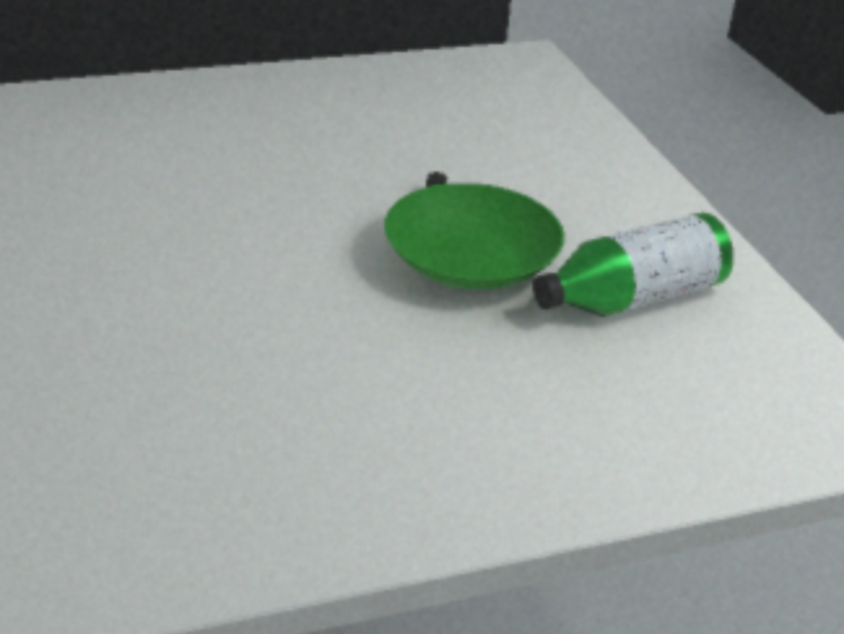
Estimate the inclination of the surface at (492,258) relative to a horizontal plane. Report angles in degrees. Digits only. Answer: 0
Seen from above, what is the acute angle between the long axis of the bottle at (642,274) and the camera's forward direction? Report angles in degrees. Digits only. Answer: 60
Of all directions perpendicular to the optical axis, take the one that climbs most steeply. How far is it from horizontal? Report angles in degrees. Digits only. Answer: 54
